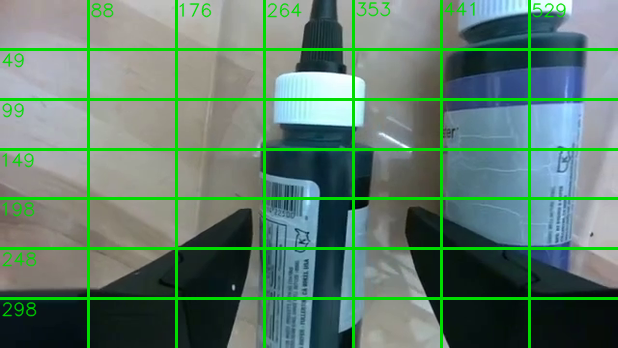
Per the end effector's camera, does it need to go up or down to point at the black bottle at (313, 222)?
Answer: up
